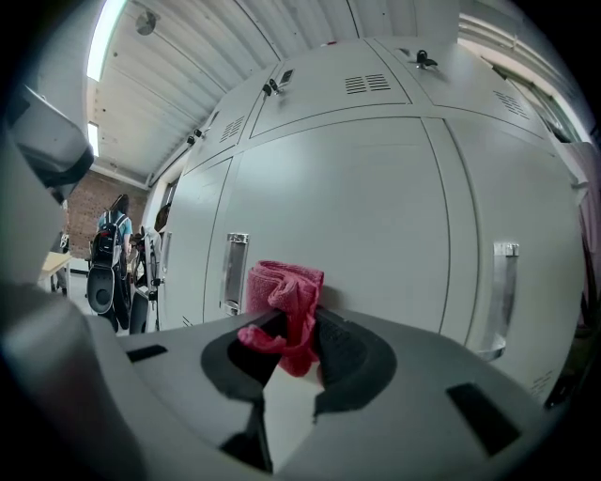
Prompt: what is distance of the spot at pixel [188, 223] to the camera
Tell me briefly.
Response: Measured from the camera, the spot at pixel [188, 223] is 25.3 centimetres away.

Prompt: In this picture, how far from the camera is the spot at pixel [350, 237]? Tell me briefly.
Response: From where the picture was taken, the spot at pixel [350, 237] is about 12.0 centimetres away.

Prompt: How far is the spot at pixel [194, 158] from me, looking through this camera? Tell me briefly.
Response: The spot at pixel [194, 158] sits 32.8 centimetres from the camera.

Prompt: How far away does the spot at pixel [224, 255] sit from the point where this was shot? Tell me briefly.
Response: From the viewpoint of this photo, the spot at pixel [224, 255] is 18.2 centimetres away.

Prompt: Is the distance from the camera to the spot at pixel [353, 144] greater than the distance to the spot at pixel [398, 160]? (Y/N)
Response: Y

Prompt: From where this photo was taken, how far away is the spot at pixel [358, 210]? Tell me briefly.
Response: The spot at pixel [358, 210] is at a depth of 12.1 centimetres.

